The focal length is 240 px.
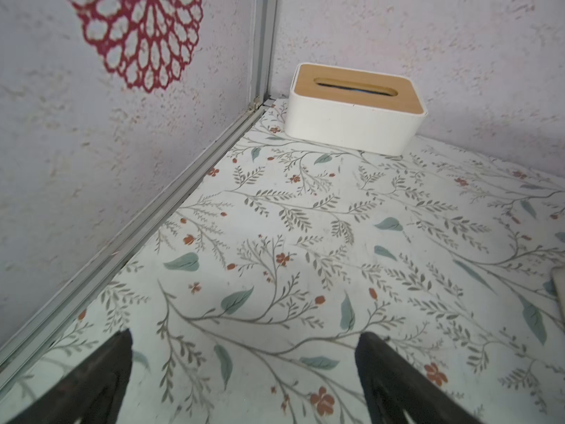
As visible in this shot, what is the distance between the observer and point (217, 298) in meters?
0.197

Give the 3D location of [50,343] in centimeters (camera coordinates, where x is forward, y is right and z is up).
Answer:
(16.3, -18.3, -9.8)

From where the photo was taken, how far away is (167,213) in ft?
0.839

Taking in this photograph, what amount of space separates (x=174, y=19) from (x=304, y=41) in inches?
9.73

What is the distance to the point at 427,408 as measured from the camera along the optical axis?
66 mm

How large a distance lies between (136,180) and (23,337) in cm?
17.7

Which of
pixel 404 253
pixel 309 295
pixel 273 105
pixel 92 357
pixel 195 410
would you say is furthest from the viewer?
pixel 273 105

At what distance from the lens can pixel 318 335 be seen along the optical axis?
192 millimetres

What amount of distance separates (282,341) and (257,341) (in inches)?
0.76

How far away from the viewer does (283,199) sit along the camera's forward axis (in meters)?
0.276

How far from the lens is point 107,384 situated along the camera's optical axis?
0.236 ft

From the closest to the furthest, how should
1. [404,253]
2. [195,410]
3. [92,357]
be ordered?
[92,357], [195,410], [404,253]

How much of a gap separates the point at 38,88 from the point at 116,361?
204mm

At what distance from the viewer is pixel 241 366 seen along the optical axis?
0.170 meters

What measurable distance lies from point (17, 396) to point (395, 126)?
17.22 inches

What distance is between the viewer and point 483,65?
0.373 meters

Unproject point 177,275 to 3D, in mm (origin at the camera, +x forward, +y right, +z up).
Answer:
(204, -95, -54)

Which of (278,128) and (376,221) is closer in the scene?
(376,221)

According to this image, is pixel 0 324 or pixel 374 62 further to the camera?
pixel 374 62

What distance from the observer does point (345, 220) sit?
26.7 cm

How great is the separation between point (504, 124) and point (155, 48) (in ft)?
1.627

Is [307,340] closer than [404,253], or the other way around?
[307,340]

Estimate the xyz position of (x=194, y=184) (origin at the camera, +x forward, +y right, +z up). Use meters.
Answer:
(0.293, -0.114, 0.033)
